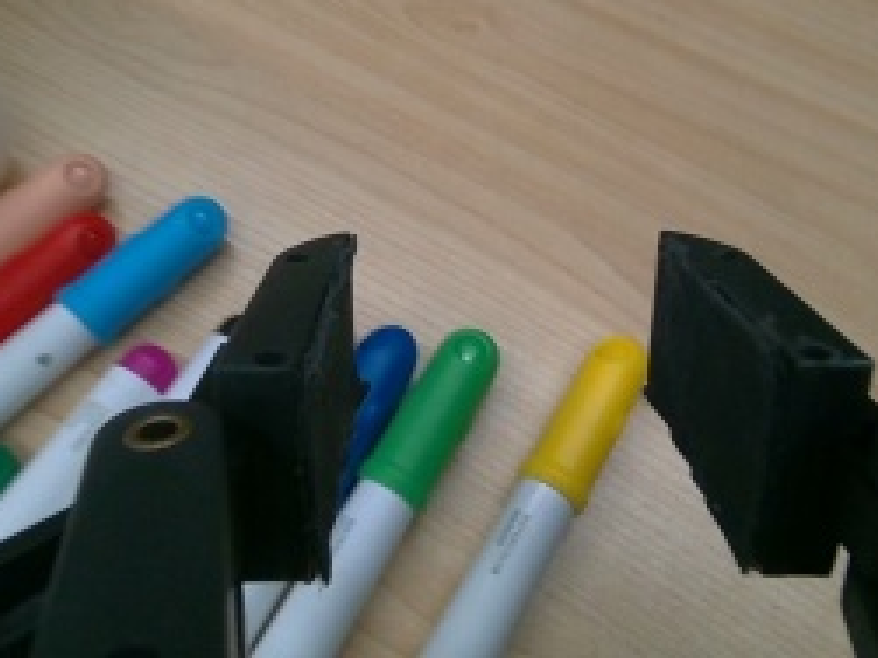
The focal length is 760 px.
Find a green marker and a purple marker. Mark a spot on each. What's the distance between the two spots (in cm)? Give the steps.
Green marker: at (400, 470), depth ≈ 16.9 cm
Purple marker: at (50, 474), depth ≈ 16.2 cm
Difference in the image plane ≈ 7.5 cm
Depth difference = 16.9 - 16.2 = 0.7 cm
Distance = sqrt(difference in the image plane^2 + depth difference^2) = sqrt(7.5^2 + 0.7^2) = 7.5 cm
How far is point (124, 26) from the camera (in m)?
0.258
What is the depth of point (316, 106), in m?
0.247
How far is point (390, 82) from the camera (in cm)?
25.6
